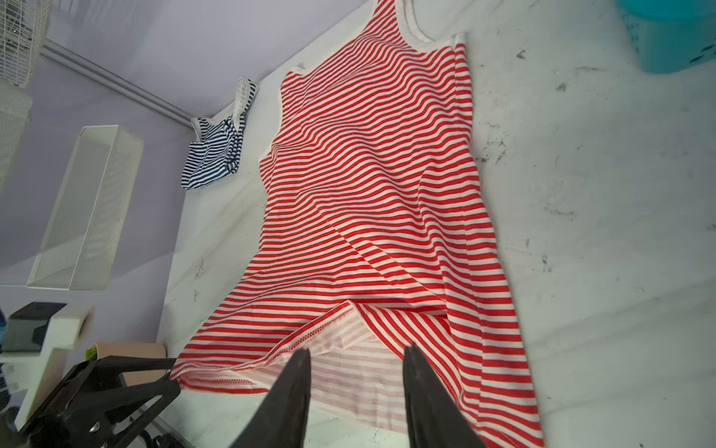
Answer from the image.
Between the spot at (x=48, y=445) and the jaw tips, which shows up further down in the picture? the spot at (x=48, y=445)
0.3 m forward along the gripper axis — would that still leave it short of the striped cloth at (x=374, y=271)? no
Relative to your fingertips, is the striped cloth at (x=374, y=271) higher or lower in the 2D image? higher
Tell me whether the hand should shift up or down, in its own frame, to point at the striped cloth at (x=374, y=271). down
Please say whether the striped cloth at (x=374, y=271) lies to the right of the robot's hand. yes
